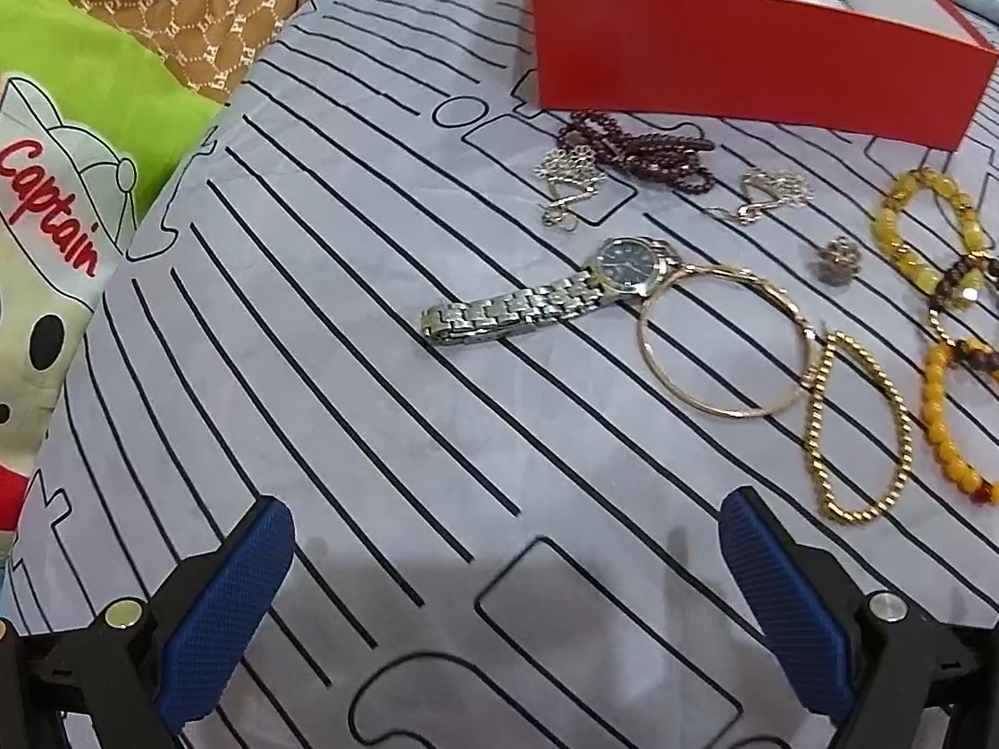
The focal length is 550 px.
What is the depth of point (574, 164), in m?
0.217
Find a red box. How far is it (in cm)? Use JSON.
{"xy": [662, 1], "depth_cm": 17.9}
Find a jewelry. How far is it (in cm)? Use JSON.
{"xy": [836, 340], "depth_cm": 16.5}
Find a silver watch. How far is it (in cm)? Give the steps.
Position in the image: (627, 267)
Edge pixels: (419, 327), (677, 254)
Span in the image = sqrt((677 - 419)^2 + (327 - 254)^2) = 268 px
Actual span: about 9.2 cm
Depth = focal length * actual span / span in the image = 550 * 9.2 / 268 = 18.9 cm
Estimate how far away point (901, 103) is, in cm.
19.2
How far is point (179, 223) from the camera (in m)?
0.224
